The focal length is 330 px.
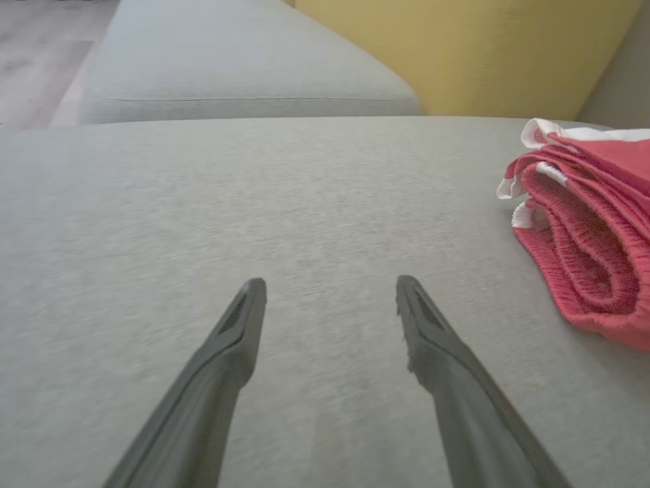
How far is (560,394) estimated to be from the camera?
0.140 m

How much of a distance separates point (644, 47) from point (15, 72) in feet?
6.701

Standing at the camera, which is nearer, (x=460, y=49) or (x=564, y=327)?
(x=564, y=327)

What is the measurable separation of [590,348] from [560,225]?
67 mm

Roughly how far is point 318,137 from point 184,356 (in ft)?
0.742

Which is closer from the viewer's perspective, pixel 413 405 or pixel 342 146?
pixel 413 405

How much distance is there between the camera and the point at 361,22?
2.787ft

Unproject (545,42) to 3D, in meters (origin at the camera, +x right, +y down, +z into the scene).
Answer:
(0.348, -0.320, 0.517)

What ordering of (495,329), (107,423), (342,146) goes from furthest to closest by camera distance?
(342,146) > (495,329) > (107,423)

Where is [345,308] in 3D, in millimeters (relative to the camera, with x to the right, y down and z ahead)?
(10, 31, 157)

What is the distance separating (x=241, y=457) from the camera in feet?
0.358

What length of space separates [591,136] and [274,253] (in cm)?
20.1

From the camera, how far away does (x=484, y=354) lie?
149 mm

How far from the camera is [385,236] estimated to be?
0.198m

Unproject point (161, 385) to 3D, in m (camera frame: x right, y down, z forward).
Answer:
(-0.062, 0.054, 0.122)

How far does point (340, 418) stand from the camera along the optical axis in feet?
0.402

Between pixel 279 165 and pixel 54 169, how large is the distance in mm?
151

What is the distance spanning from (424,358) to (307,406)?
0.066 m

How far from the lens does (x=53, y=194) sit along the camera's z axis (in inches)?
7.83

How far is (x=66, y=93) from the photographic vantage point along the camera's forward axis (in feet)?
4.058

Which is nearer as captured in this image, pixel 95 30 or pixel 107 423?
pixel 107 423

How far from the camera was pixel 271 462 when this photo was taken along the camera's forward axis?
110 millimetres

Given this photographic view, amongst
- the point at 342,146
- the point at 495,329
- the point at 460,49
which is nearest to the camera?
the point at 495,329
